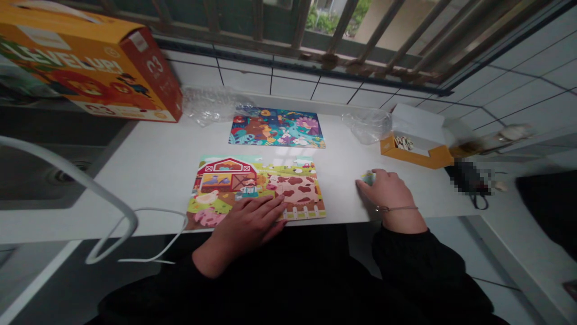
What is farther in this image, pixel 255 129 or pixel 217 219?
pixel 255 129

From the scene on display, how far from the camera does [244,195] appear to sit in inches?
13.54

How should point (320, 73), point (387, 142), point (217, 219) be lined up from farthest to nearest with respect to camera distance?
point (387, 142)
point (320, 73)
point (217, 219)

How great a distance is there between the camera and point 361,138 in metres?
0.55

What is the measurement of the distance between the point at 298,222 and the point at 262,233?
96 millimetres

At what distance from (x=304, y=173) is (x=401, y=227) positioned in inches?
9.91

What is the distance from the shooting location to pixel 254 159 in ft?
1.34

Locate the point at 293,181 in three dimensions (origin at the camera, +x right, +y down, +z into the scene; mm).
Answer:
(2, 65, 391)

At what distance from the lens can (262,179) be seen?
37.7 centimetres

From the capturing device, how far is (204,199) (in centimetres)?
32.2

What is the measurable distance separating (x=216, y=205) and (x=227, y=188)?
5.2 centimetres

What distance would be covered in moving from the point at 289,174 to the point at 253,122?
270 millimetres

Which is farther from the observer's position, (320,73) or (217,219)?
(320,73)

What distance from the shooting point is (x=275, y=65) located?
411 mm

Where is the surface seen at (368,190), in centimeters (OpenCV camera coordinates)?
(18.9, 9.1, 36.1)

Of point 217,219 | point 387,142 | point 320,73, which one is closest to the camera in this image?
point 217,219

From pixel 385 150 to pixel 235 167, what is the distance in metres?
0.49

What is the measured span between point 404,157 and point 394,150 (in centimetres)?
6.0

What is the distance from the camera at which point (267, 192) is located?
35.9cm

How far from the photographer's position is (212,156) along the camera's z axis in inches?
15.00

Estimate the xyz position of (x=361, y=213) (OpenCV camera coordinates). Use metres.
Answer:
(0.178, 0.175, 0.377)

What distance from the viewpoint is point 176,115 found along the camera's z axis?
1.358 ft
